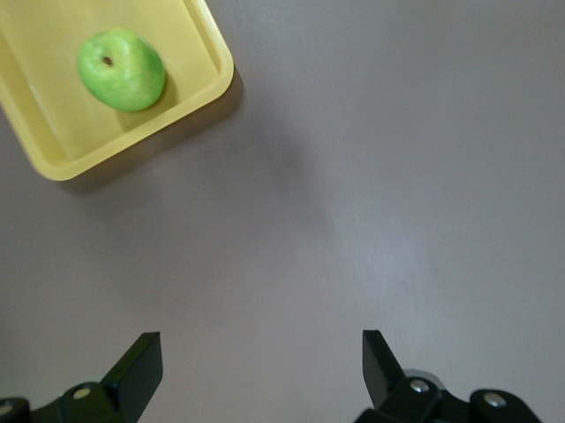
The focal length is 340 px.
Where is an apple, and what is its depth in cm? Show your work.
Pixel: (121, 68)
Edges: (95, 96), (148, 44)
Size in the image = sqrt((148 - 95)**2 + (96 - 44)**2) = 74 px
True size ~ 7.4 cm
Distance from the camera = focal length * true size / size in the image = 340 * 7.4 / 74 = 34.0 cm
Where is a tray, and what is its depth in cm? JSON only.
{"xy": [141, 137], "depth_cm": 37.5}
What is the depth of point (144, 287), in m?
0.42
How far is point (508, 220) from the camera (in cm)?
37.4
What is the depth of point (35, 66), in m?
0.41
